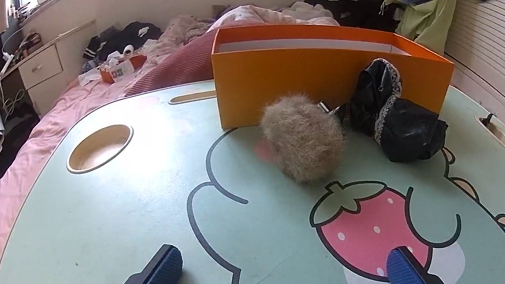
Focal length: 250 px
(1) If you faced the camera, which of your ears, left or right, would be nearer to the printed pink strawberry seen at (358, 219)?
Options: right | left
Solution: left
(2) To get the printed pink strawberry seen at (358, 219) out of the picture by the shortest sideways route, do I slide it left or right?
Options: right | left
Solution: right
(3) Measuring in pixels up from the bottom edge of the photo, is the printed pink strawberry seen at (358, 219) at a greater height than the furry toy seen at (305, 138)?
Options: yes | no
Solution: no
